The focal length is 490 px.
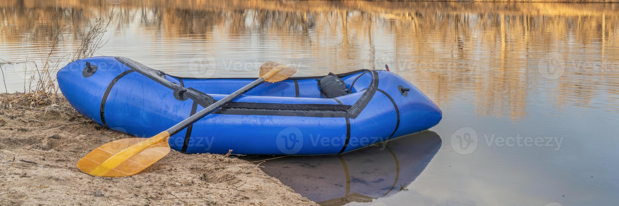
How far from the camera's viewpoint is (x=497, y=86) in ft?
21.1

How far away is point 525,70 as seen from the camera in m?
7.47

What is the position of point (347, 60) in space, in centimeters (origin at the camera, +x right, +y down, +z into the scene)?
(66, -74, 847)

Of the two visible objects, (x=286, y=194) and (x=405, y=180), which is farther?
(x=405, y=180)

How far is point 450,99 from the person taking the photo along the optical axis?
5889 mm

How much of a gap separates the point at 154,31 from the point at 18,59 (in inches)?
190

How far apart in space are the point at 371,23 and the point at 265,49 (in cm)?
577

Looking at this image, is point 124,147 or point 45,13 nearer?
point 124,147

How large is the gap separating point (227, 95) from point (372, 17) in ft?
41.2

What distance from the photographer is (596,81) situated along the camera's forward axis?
6.71 metres

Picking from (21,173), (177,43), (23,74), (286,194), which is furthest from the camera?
(177,43)

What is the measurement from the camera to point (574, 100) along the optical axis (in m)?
5.78

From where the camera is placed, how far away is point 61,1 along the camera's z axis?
23.3m

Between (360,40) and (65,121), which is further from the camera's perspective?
(360,40)

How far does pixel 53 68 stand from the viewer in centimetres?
693

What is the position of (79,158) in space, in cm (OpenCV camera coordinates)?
(-157, 38, 336)

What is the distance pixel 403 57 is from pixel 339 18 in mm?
7819

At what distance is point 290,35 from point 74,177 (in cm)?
942

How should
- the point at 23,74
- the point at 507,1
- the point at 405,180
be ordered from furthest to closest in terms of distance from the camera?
the point at 507,1 > the point at 23,74 > the point at 405,180

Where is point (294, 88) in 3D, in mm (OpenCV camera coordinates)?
(-159, -148, 5167)

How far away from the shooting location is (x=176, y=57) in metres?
8.59

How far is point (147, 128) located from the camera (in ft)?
13.3

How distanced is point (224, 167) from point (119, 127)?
1.21 metres
